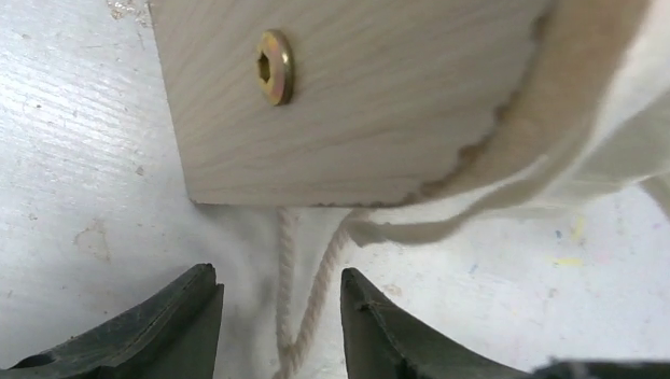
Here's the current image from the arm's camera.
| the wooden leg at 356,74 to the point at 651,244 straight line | 0.31 metres. |
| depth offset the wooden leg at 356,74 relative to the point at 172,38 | -0.08 metres. |
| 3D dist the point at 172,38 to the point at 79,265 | 0.08 metres. |
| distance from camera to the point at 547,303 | 0.25 metres. |
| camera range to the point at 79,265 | 0.14 metres. |
